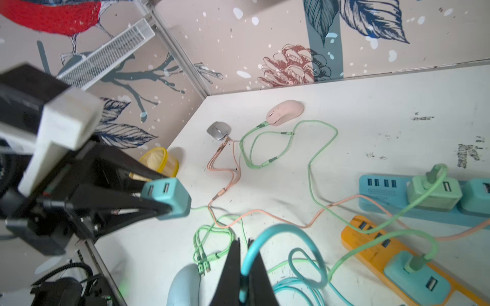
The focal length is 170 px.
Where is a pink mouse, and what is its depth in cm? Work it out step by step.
Pixel: (290, 109)
Edge pixels: (266, 120), (301, 103)
Size in pixels = √((301 − 266)² + (120 − 103)²) = 39 px
True size ≈ 10.8 cm
Distance = focal length × true size ÷ size in pixels = 170 × 10.8 ÷ 39 = 47.1 cm
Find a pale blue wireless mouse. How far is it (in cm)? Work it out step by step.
Pixel: (184, 287)
Edge pixels: (171, 284), (199, 286)
Size in pixels = √((199 − 171)² + (286 − 284)²) = 28 px
True size ≈ 5.4 cm
Distance = focal length × true size ÷ size in pixels = 170 × 5.4 ÷ 28 = 32.8 cm
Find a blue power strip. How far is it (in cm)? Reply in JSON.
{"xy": [385, 189], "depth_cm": 27.2}
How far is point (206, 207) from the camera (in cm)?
45.2
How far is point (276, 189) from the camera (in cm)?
39.2
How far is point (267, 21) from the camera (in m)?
0.53
